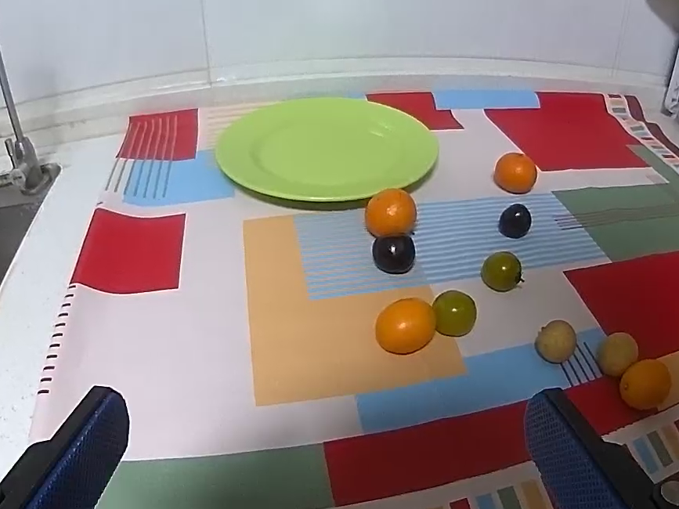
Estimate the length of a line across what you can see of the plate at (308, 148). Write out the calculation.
Real size ≈ 21.7 cm
Opposite edges: (216, 150), (437, 150)
Size in pixels = 437 − 216 = 221 px
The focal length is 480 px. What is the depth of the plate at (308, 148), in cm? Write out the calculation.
Distance = focal length × real size ÷ size in pixels = 480 × 21.7 ÷ 221 = 47.1 cm
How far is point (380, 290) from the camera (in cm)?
33.4
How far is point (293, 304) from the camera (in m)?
0.324
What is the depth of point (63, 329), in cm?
28.3
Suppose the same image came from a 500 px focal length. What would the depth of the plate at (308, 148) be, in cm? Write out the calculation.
Distance = focal length × real size ÷ size in pixels = 500 × 21.7 ÷ 221 = 49.1 cm
